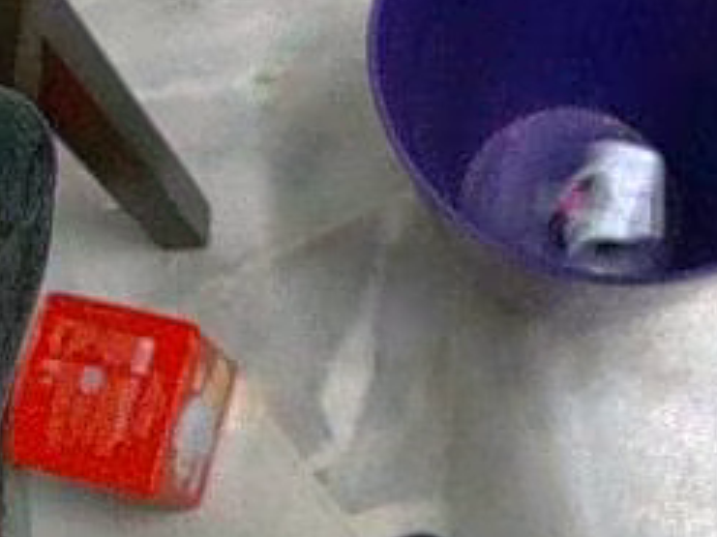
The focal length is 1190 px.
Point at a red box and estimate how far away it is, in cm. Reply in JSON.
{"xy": [120, 402], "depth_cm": 73.1}
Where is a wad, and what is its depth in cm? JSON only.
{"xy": [608, 198], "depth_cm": 83.1}
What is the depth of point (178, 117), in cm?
93.2
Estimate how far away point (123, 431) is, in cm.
72.3
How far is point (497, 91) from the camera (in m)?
0.858
